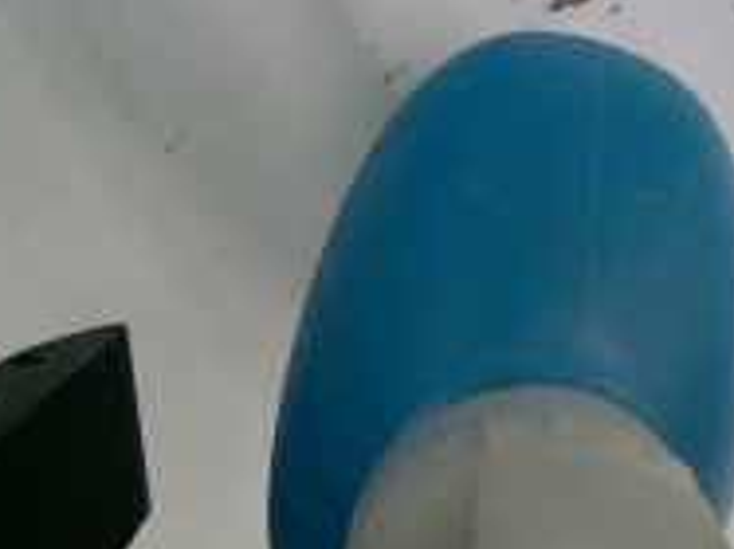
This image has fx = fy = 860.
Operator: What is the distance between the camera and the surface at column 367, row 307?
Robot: approximately 3.4 in
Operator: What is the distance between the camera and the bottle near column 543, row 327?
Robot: approximately 3.1 in
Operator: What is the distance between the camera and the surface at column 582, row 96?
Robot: approximately 3.5 in
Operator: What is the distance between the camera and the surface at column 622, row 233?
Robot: approximately 3.3 in
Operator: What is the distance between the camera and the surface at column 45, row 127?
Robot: approximately 9.8 in
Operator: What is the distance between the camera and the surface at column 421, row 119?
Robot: approximately 3.8 in
